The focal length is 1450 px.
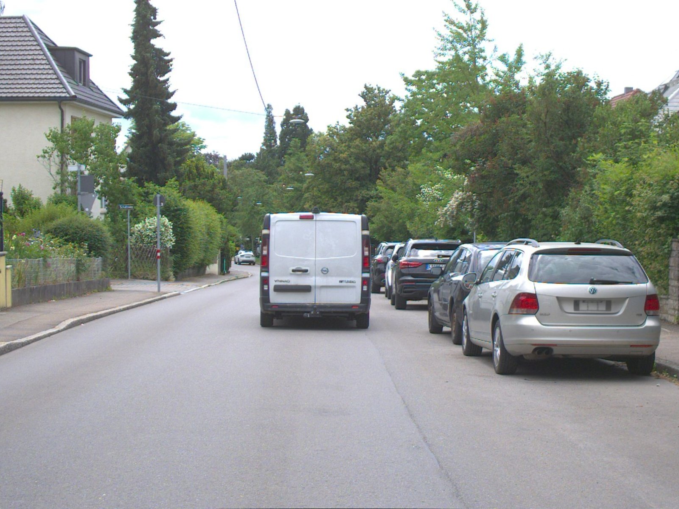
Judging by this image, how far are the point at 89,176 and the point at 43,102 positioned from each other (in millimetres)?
5266

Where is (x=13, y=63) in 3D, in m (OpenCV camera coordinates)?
(-13.94, -8.12, 62.05)

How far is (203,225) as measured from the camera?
6416 cm

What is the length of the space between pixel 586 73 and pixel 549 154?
2138 millimetres

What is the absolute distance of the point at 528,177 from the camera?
1501 inches

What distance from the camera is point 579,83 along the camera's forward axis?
35.6 metres

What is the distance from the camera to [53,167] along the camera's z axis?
60.5 meters

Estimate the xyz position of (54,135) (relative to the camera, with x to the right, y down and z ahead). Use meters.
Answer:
(-11.86, -4.94, 60.46)

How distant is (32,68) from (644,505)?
184 ft

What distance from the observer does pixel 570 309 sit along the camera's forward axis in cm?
1517

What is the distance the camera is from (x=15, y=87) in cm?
6065

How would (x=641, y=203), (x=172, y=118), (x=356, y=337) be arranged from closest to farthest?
(x=356, y=337) < (x=641, y=203) < (x=172, y=118)

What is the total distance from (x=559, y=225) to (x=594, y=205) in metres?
3.13

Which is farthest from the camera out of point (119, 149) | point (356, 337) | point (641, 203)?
point (119, 149)

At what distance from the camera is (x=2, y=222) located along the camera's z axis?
28.7 metres

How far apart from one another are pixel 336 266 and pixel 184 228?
37431 mm

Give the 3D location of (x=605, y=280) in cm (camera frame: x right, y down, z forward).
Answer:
(278, 27, 1519)

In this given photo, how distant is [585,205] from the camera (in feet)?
108

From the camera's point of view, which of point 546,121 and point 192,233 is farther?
point 192,233

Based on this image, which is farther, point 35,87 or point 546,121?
point 35,87

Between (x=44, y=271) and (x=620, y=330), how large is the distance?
19012mm

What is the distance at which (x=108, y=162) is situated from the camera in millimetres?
56371

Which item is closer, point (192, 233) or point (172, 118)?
point (192, 233)
